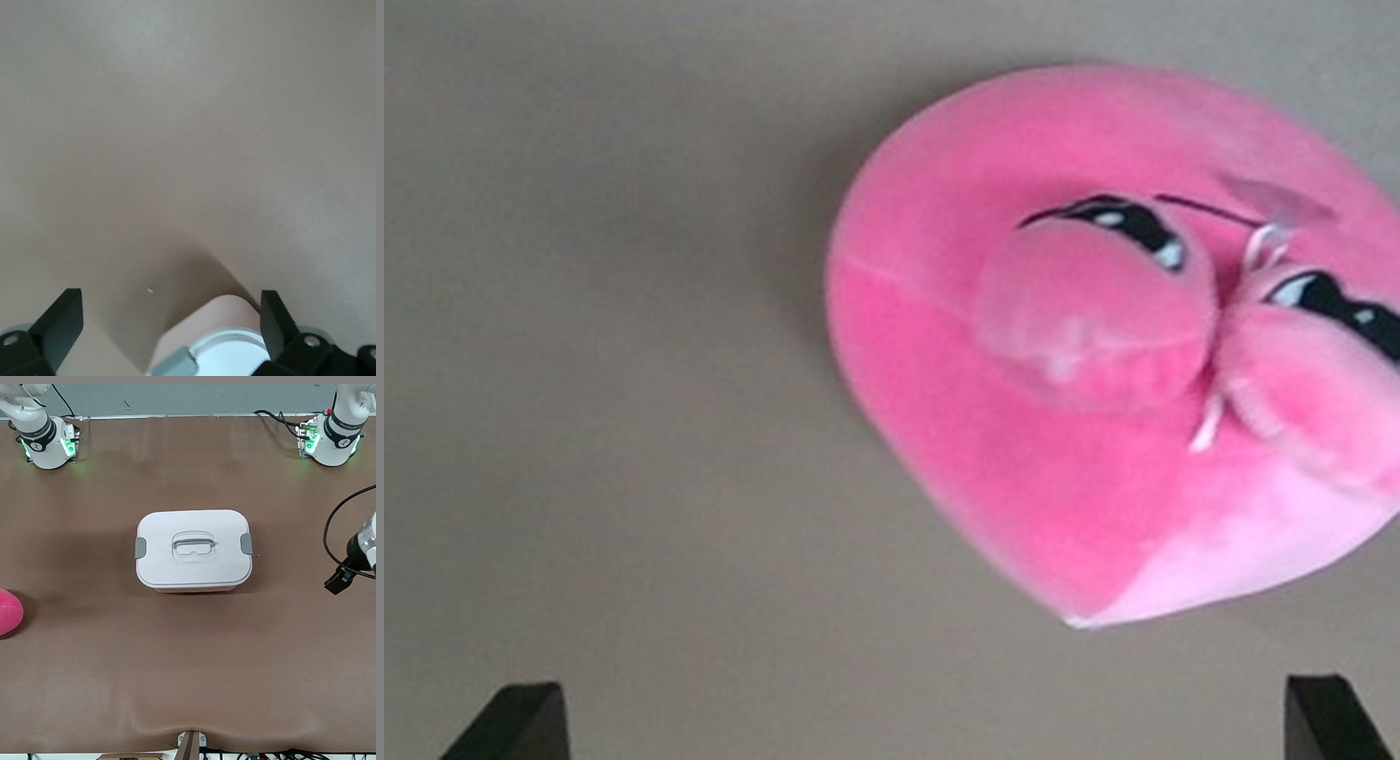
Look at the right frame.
**Question:** Check whether the distance from the camera to the point at (511, 520) exceeds 0.3 m.
**Answer:** yes

**Question:** Under 0.7 m from the camera, the point at (1100, 158)?
**Answer:** yes

**Question:** Using depth, how far is the toy near (1125, 335) from the point at (1178, 69)? I need it in m.
**Answer:** 0.19 m

**Question:** Estimate the camera's range to the point at (649, 11). I need it in m.
**Answer:** 0.41 m

